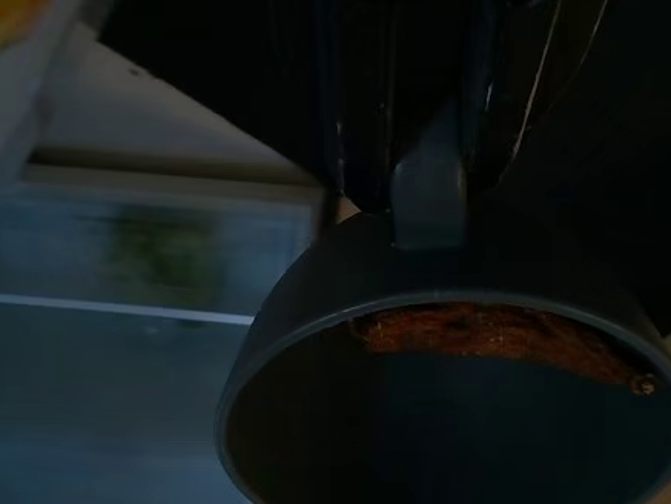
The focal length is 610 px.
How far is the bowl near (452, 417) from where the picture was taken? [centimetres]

16.4 cm

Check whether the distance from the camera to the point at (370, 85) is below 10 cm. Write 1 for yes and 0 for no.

1

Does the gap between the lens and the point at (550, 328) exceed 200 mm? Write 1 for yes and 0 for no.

0

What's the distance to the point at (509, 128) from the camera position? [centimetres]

7.4 cm

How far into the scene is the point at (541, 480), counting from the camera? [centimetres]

14.3 cm

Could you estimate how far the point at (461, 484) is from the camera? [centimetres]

15.3 cm

